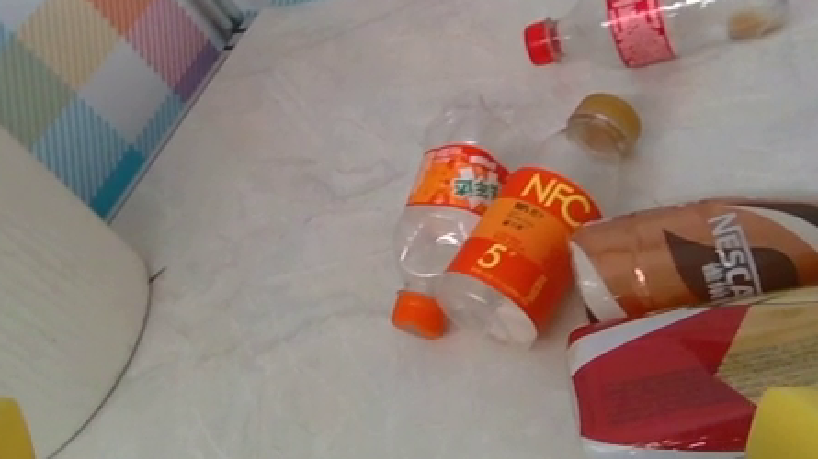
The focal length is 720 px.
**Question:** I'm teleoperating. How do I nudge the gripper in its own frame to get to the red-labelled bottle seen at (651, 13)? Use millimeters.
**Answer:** right by 166 millimeters, down by 42 millimeters, forward by 368 millimeters

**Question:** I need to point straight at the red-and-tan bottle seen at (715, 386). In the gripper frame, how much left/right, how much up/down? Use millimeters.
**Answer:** right by 126 millimeters, down by 124 millimeters

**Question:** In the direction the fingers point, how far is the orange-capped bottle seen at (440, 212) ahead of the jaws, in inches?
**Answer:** approximately 11.8 inches

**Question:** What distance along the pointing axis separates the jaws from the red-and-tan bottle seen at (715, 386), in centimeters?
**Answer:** approximately 13.7 centimeters

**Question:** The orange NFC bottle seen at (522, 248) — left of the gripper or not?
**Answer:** no

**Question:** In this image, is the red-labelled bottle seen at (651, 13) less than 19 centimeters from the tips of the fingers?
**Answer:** no

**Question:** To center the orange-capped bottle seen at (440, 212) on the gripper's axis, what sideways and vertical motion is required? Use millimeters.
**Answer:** right by 35 millimeters, down by 143 millimeters

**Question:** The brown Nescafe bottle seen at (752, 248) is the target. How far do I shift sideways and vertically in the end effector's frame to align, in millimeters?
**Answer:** right by 160 millimeters, down by 99 millimeters

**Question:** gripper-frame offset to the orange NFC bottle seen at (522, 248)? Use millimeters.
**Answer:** right by 72 millimeters, down by 130 millimeters, forward by 240 millimeters

